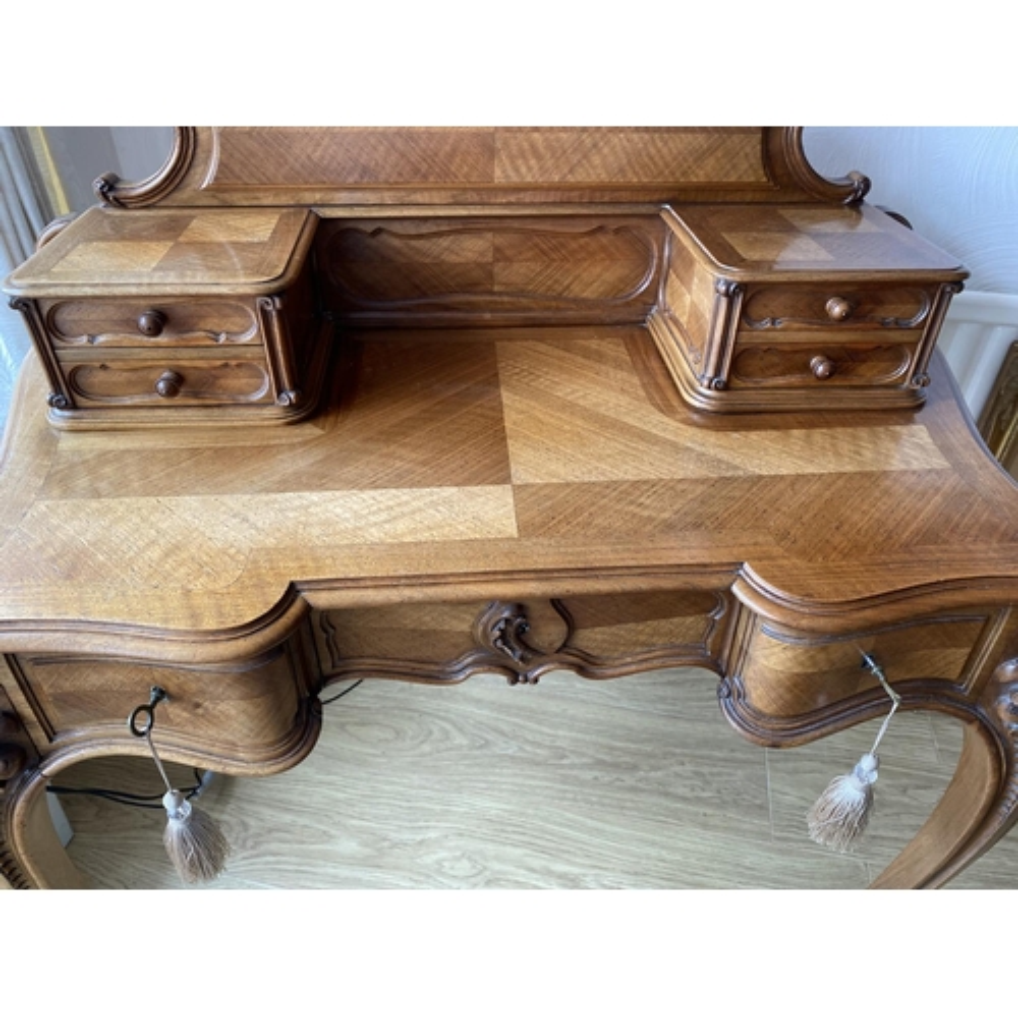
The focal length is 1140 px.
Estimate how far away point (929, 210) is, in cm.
174.0
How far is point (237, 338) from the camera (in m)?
1.28
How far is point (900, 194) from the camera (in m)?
1.73
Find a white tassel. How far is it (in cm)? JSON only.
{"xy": [850, 790], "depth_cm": 127.8}
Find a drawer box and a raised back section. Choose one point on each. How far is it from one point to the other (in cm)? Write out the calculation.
Drawer box: at (526, 636), depth: about 124.2 cm
Raised back section: at (481, 170), depth: about 141.0 cm
Gap in the image plane: about 55.9 cm
Depth gap = 141.0 - 124.2 = 16.8 cm
Total distance = sqrt(gap in the image plane^2 + depth gap^2) = sqrt(55.9^2 + 16.8^2) = 58.4 cm
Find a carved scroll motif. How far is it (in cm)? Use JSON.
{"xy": [155, 182], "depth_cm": 139.4}
